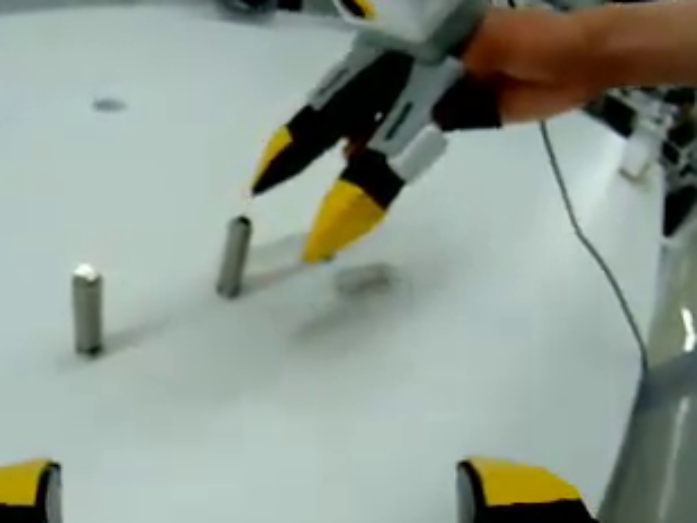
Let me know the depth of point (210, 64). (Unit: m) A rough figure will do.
0.68 m
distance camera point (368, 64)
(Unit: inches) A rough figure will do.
11 in
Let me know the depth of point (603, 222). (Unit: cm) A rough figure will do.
67 cm
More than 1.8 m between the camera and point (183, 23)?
no
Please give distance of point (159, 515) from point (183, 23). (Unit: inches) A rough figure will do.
38 in
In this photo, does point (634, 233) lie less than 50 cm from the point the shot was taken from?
no
